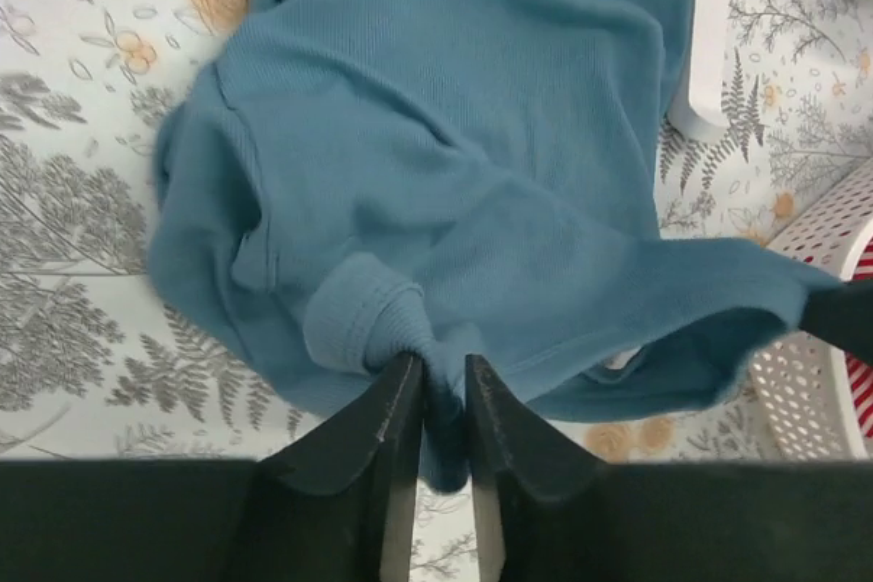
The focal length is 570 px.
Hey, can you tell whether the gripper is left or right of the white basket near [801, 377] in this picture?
left
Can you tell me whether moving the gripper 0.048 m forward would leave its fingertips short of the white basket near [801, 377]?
yes
